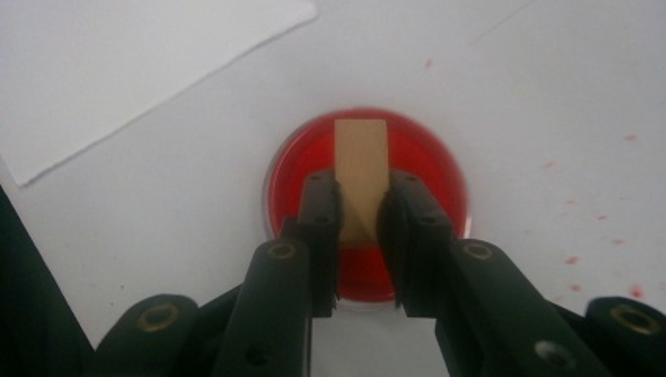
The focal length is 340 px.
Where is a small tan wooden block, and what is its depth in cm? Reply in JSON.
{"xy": [362, 140], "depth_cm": 9.6}
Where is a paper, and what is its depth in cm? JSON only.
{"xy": [101, 58], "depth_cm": 15.6}
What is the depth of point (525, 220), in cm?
14.6
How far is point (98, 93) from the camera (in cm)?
15.0
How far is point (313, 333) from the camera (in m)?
0.13
